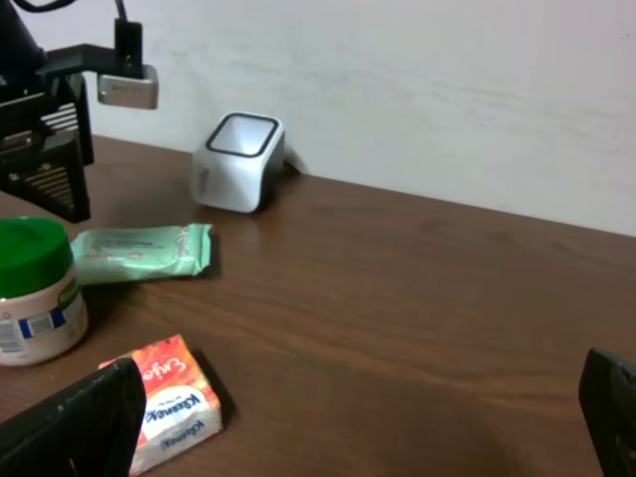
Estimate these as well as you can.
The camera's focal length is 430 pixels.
You're trying to reach the crinkly orange-and-white packet seen at column 182, row 419. Move left or right? Reply in plain English. Left, that's it.
Would the gripper have to move left or right to meet the jar seen at column 8, row 263? Reply in plain English. Should be left.
In the wrist image, what vertical offset does the crinkly orange-and-white packet seen at column 182, row 419 have from the end effector's pointing axis? Reply in plain English. Should be 11.9 centimetres down.
